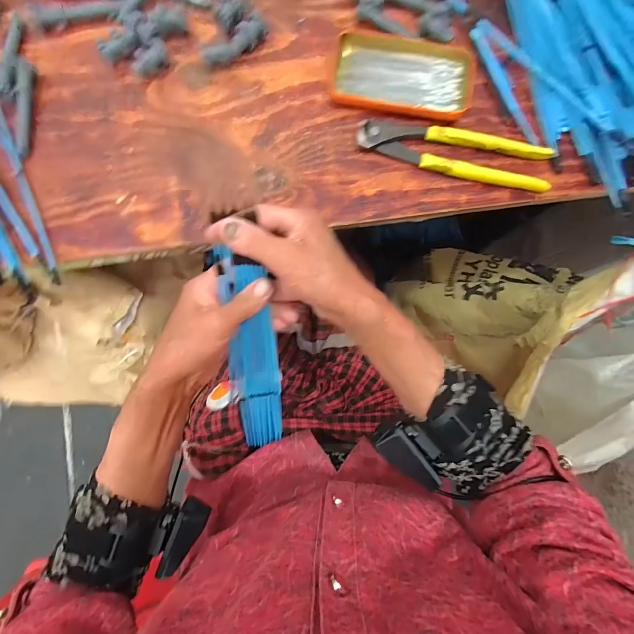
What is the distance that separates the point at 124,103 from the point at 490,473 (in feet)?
1.65

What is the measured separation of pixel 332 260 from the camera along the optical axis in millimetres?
283

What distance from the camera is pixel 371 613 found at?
0.21m

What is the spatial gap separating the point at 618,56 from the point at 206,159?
1.413 ft

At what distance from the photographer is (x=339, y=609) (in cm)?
20.7

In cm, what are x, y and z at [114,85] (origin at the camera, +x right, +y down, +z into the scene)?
(-21.7, -24.8, 38.6)

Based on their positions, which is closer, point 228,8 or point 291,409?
point 228,8

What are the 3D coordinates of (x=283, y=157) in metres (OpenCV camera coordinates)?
(-0.035, -0.167, 0.377)

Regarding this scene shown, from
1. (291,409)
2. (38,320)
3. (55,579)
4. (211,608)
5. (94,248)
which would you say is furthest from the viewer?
(38,320)

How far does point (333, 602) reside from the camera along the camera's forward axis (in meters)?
0.21

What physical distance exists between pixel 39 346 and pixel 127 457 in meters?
0.62

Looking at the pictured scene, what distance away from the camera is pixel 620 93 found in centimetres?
36.8

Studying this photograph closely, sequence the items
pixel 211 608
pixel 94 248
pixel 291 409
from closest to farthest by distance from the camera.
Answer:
pixel 211 608 < pixel 94 248 < pixel 291 409

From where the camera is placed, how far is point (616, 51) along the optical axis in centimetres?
36.4

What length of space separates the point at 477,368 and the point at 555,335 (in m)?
0.39

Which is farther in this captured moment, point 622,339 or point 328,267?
point 622,339

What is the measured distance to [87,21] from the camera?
1.292 feet

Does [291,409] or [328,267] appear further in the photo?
[291,409]

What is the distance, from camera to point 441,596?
0.22 m

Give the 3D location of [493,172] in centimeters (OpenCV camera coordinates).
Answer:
(18.2, -14.9, 37.3)

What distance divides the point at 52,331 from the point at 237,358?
574mm

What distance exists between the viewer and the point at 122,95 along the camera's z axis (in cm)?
38.6

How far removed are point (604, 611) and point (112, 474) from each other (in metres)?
0.35
